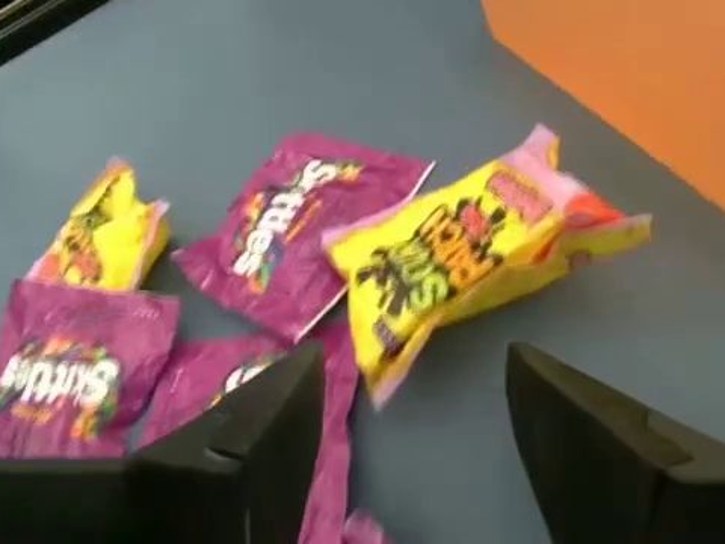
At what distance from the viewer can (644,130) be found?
5.52 inches

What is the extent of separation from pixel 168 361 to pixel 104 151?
15.7 cm

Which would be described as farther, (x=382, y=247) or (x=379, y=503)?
(x=382, y=247)

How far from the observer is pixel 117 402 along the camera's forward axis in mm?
157

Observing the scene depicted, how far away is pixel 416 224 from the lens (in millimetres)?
140

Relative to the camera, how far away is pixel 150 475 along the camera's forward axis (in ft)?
0.119

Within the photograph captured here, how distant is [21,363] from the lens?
17.9 cm

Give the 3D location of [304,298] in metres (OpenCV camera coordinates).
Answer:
(-0.018, 0.008, 0.155)

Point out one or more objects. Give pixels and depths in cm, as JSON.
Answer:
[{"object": "orange bin", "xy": [704, 106], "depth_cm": 11.1}, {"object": "yellow packet", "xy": [461, 257], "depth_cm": 11.9}]

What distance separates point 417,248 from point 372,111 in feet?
0.319

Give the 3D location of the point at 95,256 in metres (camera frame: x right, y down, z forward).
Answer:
(-0.104, -0.006, 0.194)

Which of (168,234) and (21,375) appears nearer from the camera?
(21,375)

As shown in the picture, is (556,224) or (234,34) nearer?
(556,224)

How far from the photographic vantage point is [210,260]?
0.181 m

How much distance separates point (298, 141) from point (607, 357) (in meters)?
0.146

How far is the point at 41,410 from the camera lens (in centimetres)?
16.5

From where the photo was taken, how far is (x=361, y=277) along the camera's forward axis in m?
0.134

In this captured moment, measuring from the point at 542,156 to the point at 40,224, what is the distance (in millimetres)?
243
